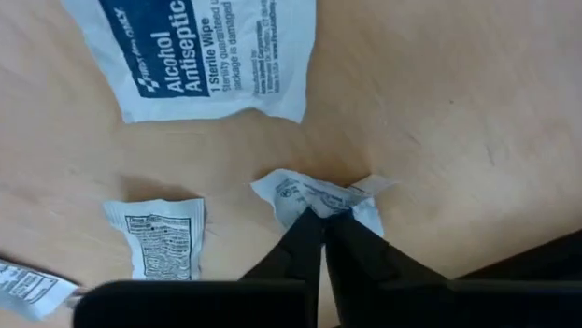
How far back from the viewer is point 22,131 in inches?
3.31

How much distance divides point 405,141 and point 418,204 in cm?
3.0

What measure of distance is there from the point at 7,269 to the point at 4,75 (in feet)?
0.311

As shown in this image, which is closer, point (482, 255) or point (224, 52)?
point (224, 52)

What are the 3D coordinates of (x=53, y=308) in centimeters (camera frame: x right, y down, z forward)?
(-11.7, 7.1, 14.7)

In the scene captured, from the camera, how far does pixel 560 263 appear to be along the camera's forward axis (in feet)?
0.394

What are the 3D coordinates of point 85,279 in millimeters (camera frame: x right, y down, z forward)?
(-91, 51, 133)

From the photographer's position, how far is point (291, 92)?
77mm

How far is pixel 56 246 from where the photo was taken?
11.7 cm

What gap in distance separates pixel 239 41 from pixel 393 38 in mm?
36

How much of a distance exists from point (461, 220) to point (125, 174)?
0.392 feet

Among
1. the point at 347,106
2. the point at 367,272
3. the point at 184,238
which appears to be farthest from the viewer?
the point at 184,238

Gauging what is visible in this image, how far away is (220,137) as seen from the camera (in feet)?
0.286

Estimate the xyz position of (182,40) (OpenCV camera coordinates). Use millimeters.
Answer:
(-24, -27, 67)

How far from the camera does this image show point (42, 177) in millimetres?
95

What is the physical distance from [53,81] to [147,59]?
2.7 cm

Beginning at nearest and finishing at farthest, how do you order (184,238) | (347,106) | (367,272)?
(367,272)
(347,106)
(184,238)

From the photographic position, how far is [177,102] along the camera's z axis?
0.253ft

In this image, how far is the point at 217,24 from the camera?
6.6 centimetres

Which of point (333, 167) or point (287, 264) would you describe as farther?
point (333, 167)

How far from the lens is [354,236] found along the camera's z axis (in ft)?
0.256

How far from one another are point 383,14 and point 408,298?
5.8 centimetres
